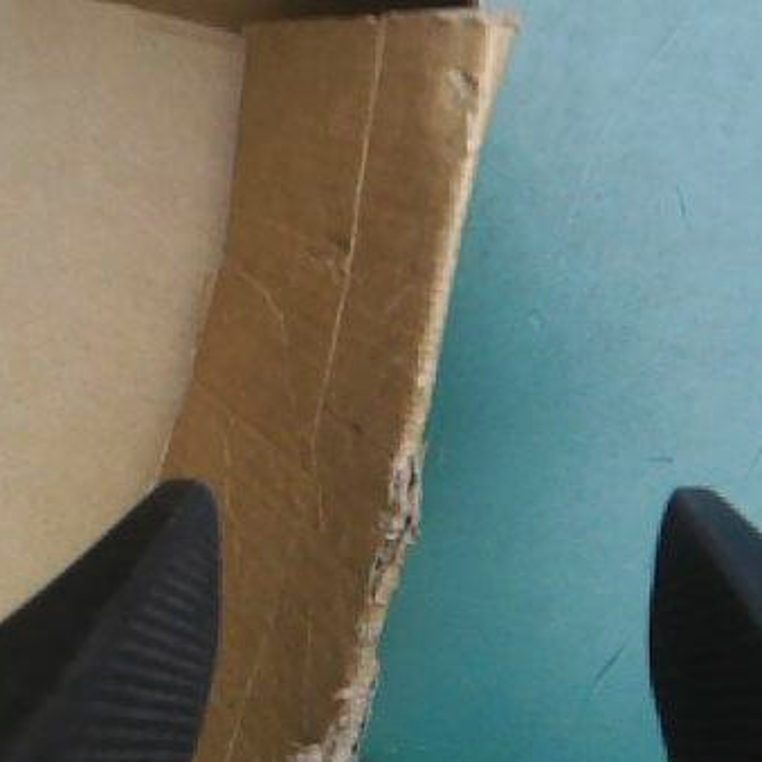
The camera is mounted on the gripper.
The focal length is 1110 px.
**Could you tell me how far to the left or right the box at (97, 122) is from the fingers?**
From here, 8.2 centimetres left.

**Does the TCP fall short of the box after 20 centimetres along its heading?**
No

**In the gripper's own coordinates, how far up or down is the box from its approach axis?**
Just 1.0 centimetres up.

